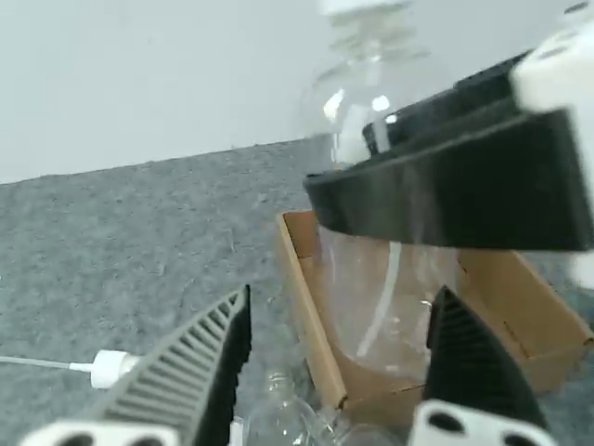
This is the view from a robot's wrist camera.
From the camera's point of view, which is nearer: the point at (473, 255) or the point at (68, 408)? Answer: The point at (68, 408).
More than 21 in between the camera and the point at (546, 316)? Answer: No.
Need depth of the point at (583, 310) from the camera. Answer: 10.7 in.
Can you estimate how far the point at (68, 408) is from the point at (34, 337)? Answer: 2.4 in.
